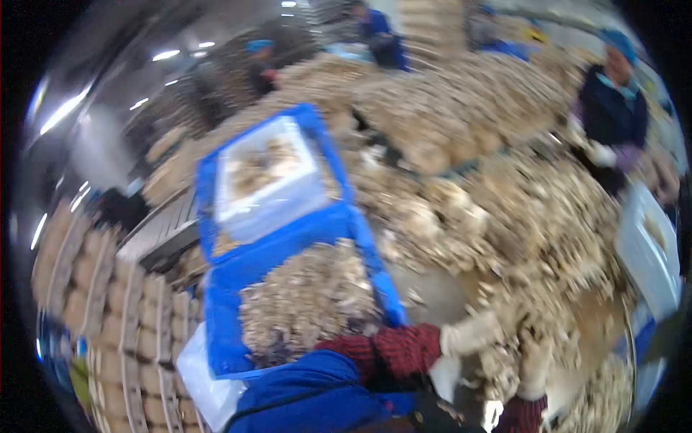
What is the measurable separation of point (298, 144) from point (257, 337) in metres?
0.669

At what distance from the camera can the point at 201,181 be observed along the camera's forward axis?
0.930 metres

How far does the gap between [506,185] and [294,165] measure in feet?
2.283

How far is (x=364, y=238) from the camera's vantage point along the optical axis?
0.606 m

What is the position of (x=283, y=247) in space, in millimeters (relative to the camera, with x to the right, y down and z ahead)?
(-248, 73, 747)

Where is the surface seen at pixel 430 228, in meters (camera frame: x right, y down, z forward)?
(0.220, 0.003, 0.621)

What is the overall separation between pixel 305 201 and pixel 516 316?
1.843ft

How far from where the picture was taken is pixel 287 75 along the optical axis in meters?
1.317

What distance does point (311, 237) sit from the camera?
0.760 meters

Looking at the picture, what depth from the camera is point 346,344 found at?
1.096 feet

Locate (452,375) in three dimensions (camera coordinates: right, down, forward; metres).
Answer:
(0.249, 0.378, 0.432)

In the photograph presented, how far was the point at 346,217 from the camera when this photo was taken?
663mm

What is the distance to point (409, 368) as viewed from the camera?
0.316 metres

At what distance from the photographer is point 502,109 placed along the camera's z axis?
55.2 centimetres

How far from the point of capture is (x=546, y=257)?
50.5 cm

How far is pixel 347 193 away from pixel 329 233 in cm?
15.7

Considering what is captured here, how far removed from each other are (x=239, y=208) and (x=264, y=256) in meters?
0.229
